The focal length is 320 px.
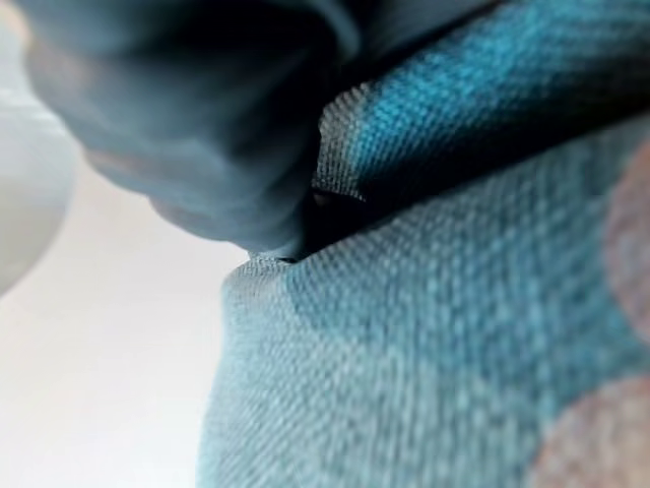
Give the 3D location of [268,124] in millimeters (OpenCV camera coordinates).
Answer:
(-8, -27, 63)

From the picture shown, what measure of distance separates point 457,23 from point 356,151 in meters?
0.033

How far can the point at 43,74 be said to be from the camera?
6.4 cm

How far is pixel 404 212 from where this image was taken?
7.6cm

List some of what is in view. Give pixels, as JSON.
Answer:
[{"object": "teal weave", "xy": [426, 334]}]

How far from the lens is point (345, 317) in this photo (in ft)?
0.260

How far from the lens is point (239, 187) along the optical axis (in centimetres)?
7.0

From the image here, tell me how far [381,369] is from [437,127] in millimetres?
55

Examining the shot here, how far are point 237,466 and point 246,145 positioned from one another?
0.280ft

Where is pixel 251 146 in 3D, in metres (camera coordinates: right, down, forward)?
(-0.012, -0.022, 0.064)

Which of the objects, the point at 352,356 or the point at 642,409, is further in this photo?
the point at 352,356

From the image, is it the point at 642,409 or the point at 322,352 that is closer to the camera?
the point at 642,409

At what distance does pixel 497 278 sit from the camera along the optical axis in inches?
2.34

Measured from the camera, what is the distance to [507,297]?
58mm

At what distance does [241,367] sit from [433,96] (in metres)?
0.092

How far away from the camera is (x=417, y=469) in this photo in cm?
6.0

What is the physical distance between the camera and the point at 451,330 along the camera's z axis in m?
0.062
